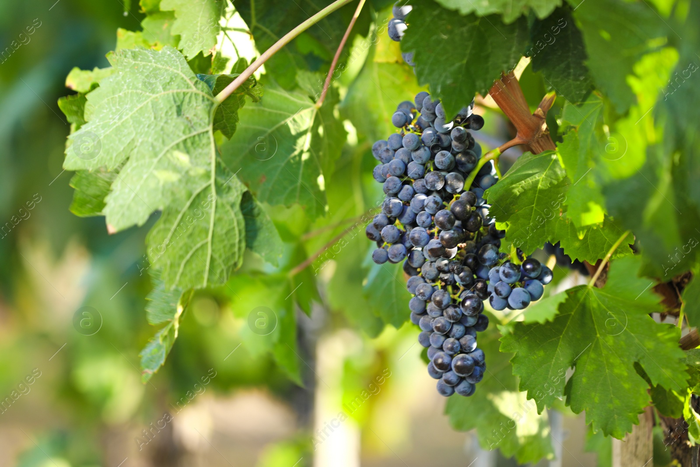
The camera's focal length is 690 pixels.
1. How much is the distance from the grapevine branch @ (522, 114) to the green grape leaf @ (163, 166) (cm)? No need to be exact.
23 cm.
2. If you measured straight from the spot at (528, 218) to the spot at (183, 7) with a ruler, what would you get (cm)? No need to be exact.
28 cm.
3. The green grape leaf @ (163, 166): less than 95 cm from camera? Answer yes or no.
Yes.
